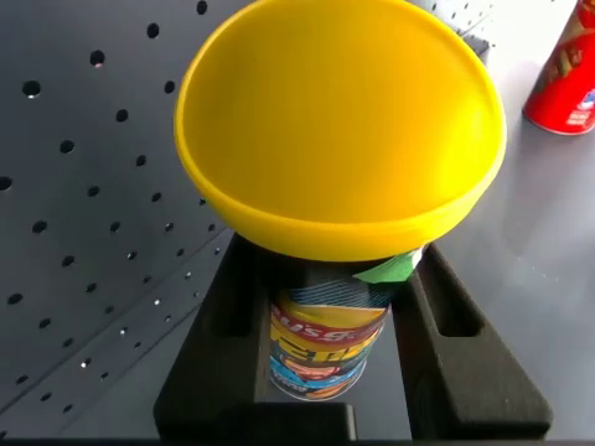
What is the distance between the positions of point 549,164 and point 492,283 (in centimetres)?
15.4

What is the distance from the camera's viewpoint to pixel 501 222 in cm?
32.2

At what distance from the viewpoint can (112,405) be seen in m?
0.244

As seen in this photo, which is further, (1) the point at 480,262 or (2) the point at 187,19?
(1) the point at 480,262

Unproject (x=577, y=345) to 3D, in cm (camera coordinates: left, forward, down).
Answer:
(-17.9, 25.3, 7.8)

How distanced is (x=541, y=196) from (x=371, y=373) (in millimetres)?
219

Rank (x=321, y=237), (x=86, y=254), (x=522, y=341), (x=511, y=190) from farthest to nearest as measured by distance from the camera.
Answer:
(x=511, y=190), (x=522, y=341), (x=86, y=254), (x=321, y=237)

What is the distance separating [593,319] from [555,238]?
69mm

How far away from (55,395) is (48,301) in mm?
67

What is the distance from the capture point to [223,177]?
6.8cm

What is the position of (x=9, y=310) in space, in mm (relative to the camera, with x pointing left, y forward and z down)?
(130, 181, 40)

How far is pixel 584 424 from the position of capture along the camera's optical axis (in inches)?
8.78

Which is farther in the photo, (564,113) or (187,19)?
(564,113)

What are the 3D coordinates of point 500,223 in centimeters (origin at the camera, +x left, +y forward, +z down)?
(-16.4, 32.2, 0.1)

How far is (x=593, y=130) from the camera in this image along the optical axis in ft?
1.288

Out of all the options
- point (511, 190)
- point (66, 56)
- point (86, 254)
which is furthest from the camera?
point (511, 190)

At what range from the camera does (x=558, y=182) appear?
0.349 meters

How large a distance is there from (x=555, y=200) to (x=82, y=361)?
0.370 metres

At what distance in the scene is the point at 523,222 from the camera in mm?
322

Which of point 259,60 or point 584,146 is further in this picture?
point 584,146

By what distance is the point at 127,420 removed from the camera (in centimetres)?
23.8

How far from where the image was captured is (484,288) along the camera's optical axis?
28.4 cm
